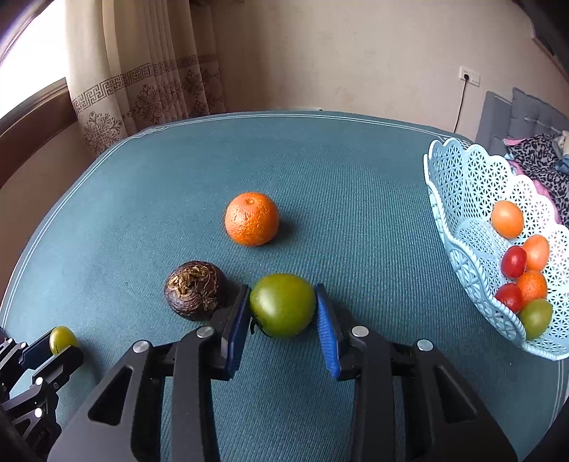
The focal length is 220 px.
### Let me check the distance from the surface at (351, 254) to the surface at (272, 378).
I'd say 9.9cm.

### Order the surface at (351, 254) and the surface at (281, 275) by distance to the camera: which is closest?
Looks like the surface at (281, 275).

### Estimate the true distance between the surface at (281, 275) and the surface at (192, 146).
27.3cm or so.

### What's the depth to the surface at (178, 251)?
The surface at (178, 251) sits about 16.4cm away.

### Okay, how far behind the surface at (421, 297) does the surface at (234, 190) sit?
Roughly 8.8cm.

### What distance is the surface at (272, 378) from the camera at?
The camera is 10.2cm from the surface at (272, 378).

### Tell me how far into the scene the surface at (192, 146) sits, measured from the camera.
About 29.2cm from the camera.

